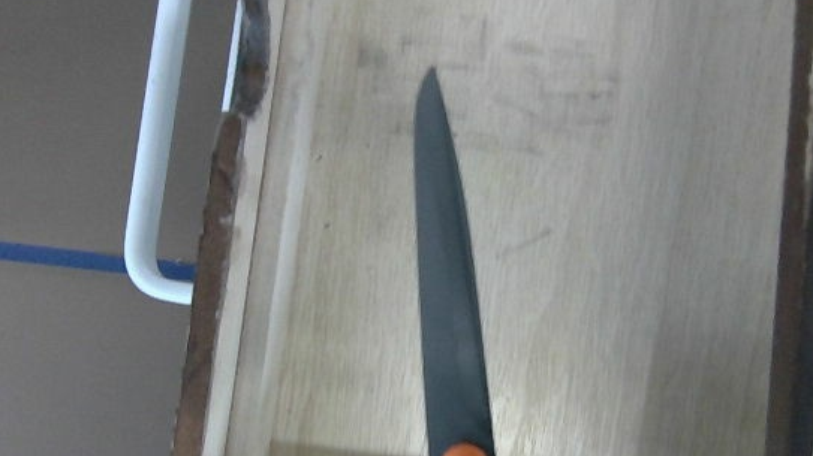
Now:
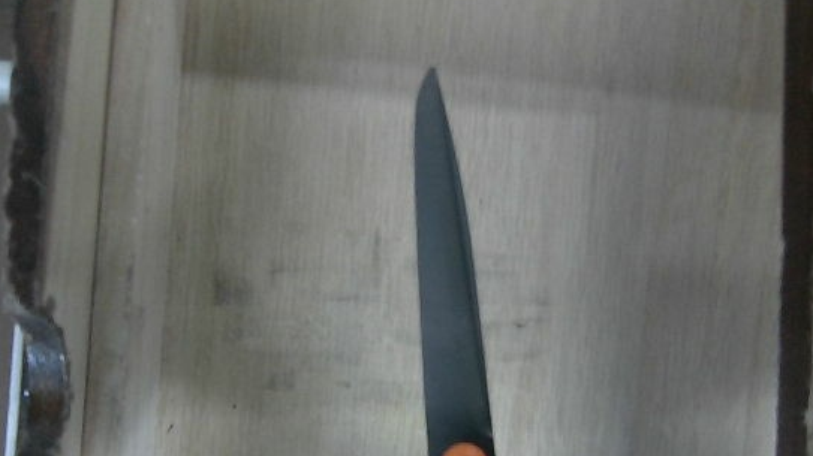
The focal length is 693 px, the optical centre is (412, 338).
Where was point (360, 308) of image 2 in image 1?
[468, 75]
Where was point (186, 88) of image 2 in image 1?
out of view
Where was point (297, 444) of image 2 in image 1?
[414, 178]
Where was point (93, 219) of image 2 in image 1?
out of view
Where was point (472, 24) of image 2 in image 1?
out of view
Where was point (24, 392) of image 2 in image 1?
[239, 68]
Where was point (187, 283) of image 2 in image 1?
[339, 49]
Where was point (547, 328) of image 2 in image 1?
[616, 100]
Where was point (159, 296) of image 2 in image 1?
[320, 50]
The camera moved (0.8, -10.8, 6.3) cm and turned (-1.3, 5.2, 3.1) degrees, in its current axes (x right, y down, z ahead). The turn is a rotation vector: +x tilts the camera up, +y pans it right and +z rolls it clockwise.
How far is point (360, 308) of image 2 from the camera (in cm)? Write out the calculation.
In image 1: (468, 75)
Lens distortion: small
With the camera's turn undone = (468, 75) rotated by (1.3, -5.2, -3.1) degrees = (390, 57)
Shift in y = 57 - 308 = -251 px
Pixels from centre = 57 - 338 = -281 px
Depth = (focal length × move down - pixels from centre × move ahead) / shift = (693 × (-10.8) - (-281) × 6.3) / (-251) = (-7484.4 - (-1770.3)) / (-251) = -5714.1 / (-251) = 22.8 cm
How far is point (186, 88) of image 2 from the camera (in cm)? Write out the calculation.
In image 1: out of view, so can't triangulate
Depth by eye ≈ 22.0 cm
